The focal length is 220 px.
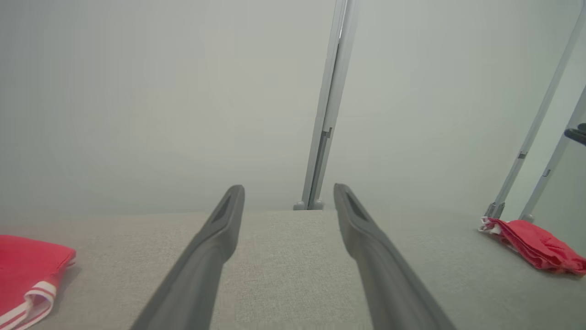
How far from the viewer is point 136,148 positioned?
0.568 metres

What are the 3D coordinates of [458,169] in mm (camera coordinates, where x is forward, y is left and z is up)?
(932, -691, 28)

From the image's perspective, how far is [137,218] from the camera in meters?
0.368

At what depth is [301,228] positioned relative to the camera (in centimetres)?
39.8

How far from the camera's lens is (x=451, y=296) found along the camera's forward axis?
0.287 meters

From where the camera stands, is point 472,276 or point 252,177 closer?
point 472,276

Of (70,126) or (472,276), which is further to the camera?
(70,126)

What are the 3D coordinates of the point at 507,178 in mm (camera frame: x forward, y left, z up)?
(1039, -1023, -9)

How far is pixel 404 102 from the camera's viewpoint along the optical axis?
75.1 centimetres

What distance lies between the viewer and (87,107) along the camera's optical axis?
1.649 feet

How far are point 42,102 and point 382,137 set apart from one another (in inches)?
36.46

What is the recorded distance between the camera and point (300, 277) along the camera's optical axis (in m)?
0.283

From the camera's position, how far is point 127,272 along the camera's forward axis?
256 mm

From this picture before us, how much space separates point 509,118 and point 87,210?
4.995 feet

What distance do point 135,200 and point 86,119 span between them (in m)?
0.231

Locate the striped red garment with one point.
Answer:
[27, 271]

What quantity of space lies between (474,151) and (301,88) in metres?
0.794
